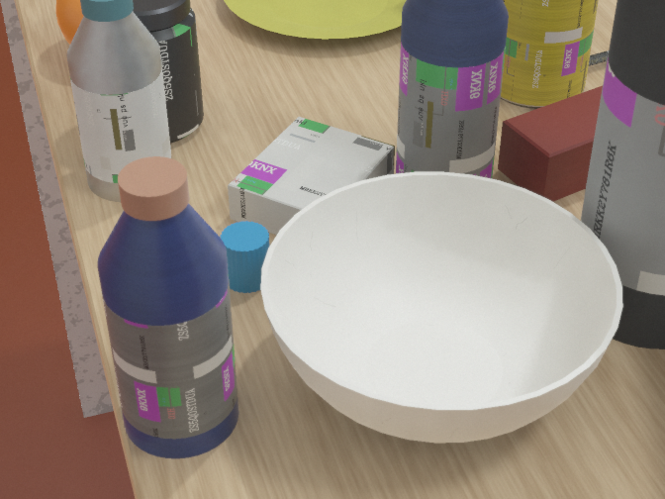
depth of the bottle seen at 168,315
(A) 307 mm (B) 922 mm (C) 532 mm (D) 178 mm
-> C
Which is the far one, the spot at 580,409 or the block seen at 551,146?
(A) the block seen at 551,146 (B) the spot at 580,409
-> A
The spot at 643,45 or the bowl seen at 440,303, farther from camera?
(A) the spot at 643,45 (B) the bowl seen at 440,303
-> B
which one closer to camera, the spot at 392,431 or the spot at 561,162?
(A) the spot at 392,431 (B) the spot at 561,162
-> A
